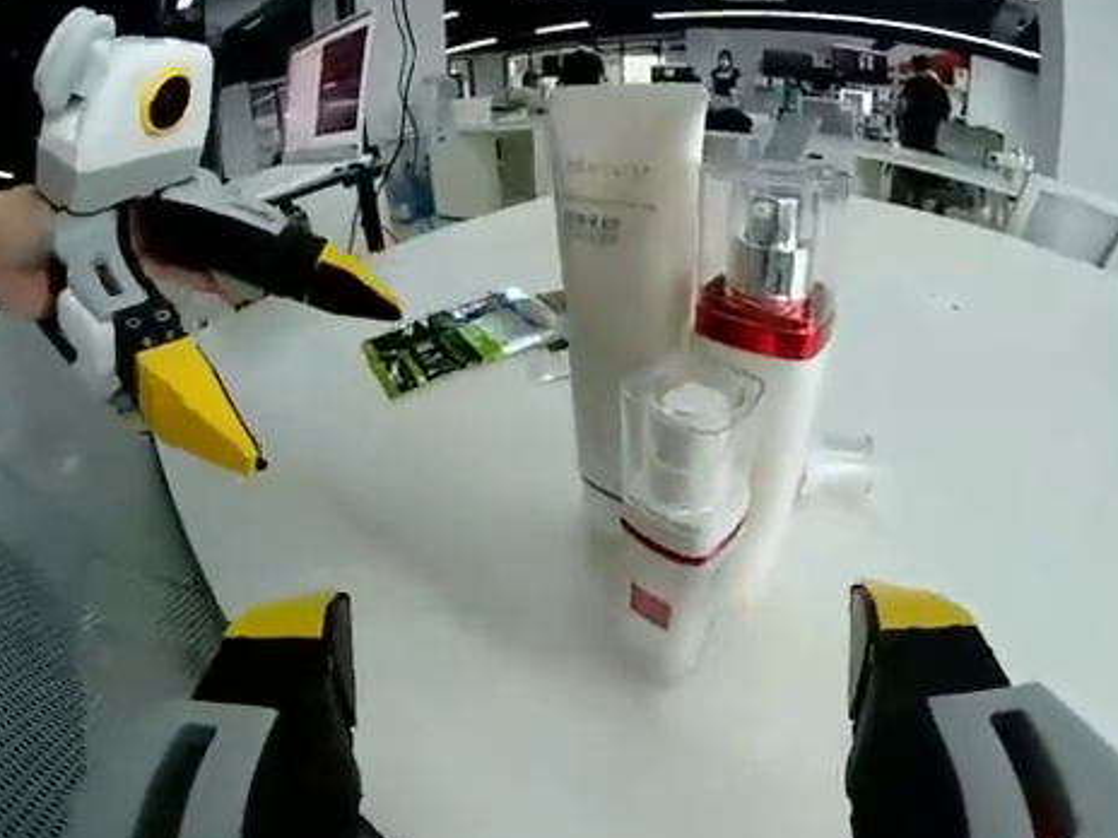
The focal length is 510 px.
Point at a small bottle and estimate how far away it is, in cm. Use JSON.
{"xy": [690, 405], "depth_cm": 11.3}
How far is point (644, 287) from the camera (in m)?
0.16
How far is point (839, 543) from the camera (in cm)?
21.6
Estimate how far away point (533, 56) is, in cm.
477.4
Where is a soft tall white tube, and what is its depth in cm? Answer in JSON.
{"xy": [625, 140], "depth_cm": 14.4}
